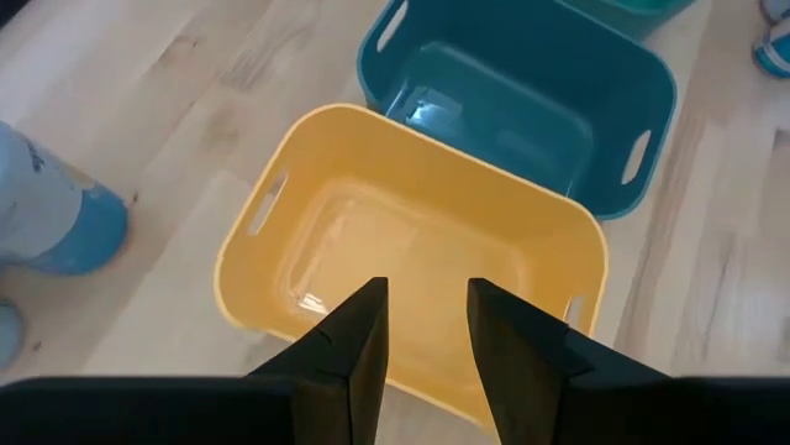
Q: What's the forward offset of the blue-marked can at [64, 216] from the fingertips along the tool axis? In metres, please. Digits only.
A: 0.107
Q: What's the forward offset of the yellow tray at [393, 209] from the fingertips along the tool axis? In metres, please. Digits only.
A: 0.200
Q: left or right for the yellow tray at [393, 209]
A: left
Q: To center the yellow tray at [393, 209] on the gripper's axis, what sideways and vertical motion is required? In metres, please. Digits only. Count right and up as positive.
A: (-0.015, -0.038)
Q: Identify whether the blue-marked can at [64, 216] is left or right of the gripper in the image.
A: left
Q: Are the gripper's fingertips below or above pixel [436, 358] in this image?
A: above
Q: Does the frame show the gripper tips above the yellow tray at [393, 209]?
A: no
